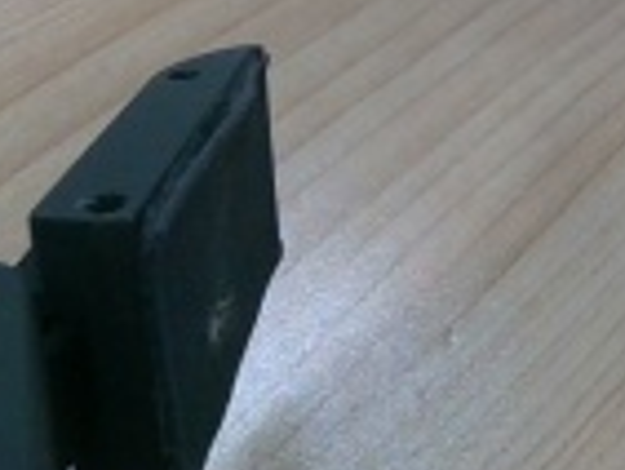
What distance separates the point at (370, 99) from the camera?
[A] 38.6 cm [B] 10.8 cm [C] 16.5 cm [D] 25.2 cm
[C] 16.5 cm
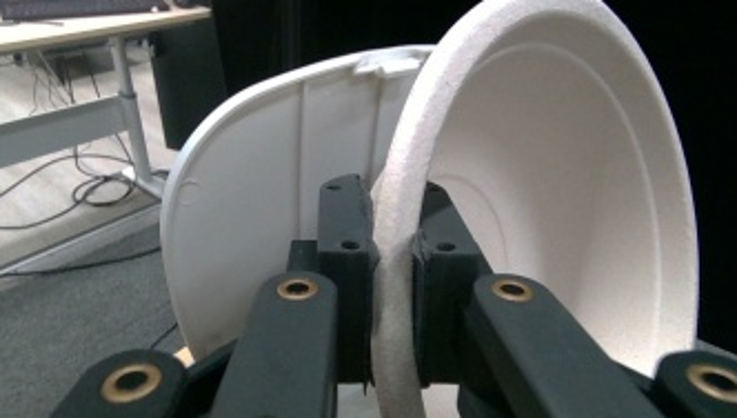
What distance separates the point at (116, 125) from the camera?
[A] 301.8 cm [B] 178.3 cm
[B] 178.3 cm
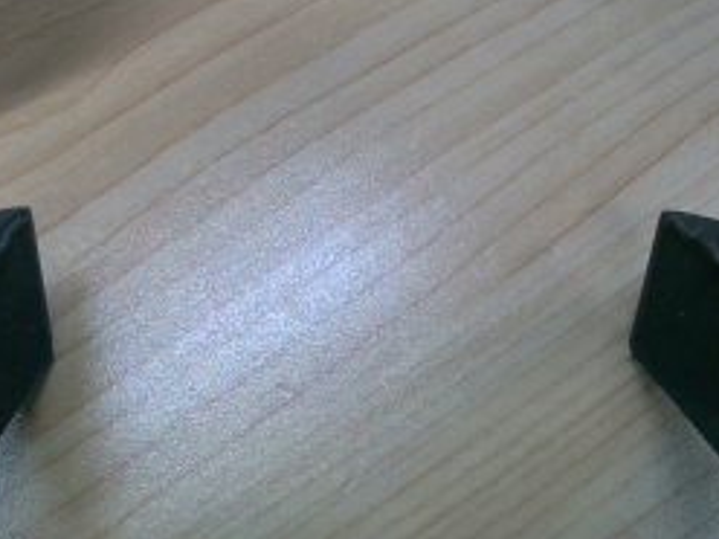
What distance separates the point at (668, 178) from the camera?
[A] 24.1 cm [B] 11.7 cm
[B] 11.7 cm
